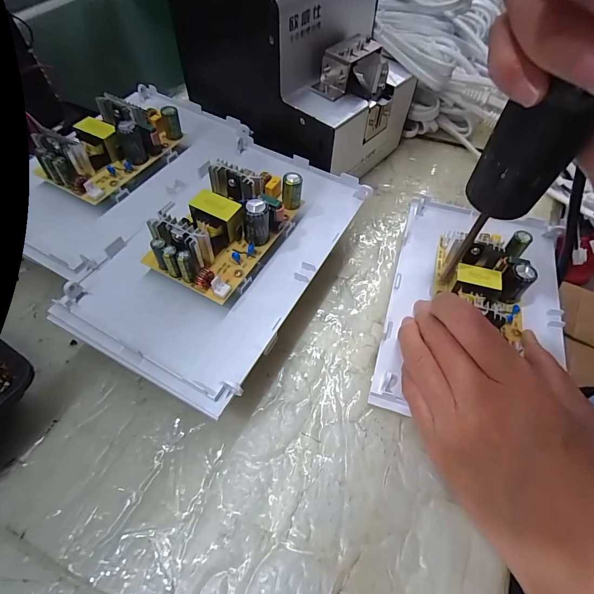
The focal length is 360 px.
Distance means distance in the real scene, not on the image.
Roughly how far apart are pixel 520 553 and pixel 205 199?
24.5cm

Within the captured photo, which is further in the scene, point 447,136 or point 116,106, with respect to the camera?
point 447,136

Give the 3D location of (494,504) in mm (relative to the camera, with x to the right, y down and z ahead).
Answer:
(96, 101, 174)

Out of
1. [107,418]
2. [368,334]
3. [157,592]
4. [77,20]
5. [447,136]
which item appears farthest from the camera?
[77,20]

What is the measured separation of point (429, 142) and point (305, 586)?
1.300 ft

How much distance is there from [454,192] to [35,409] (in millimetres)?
371

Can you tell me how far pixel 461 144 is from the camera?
1.239ft

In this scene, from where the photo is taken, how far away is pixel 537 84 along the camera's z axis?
127 millimetres

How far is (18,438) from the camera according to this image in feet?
0.683

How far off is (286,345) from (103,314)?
114 millimetres

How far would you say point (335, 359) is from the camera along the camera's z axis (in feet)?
0.795

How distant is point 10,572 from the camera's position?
6.88 inches

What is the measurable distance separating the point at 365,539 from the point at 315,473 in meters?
0.040

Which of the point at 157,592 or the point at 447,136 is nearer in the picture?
the point at 157,592

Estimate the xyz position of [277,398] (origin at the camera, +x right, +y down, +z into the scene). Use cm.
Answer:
(-1.2, 6.4, 22.6)

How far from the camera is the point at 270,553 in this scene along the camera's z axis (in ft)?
0.592

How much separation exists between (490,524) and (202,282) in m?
0.193

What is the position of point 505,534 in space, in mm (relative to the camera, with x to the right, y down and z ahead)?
(100, 114, 171)

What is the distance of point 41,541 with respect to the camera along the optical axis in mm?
182

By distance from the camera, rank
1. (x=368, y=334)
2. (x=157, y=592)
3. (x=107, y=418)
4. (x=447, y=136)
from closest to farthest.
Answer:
(x=157, y=592) < (x=107, y=418) < (x=368, y=334) < (x=447, y=136)

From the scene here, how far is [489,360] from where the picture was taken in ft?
0.593

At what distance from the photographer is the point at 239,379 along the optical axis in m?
0.190
